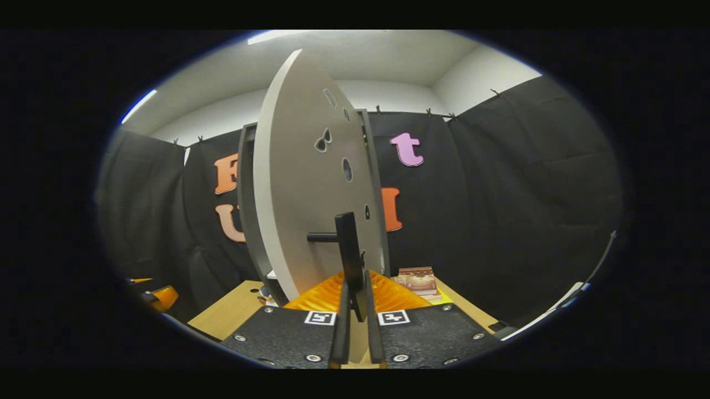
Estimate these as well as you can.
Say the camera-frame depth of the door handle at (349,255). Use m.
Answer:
0.124 metres
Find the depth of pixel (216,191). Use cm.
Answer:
81.5 centimetres
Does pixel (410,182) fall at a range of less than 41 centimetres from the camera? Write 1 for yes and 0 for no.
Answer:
0
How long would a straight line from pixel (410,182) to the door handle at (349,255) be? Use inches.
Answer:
37.0 inches
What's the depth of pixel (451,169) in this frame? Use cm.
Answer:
94.6 centimetres
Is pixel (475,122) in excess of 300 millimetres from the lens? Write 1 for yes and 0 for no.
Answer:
1
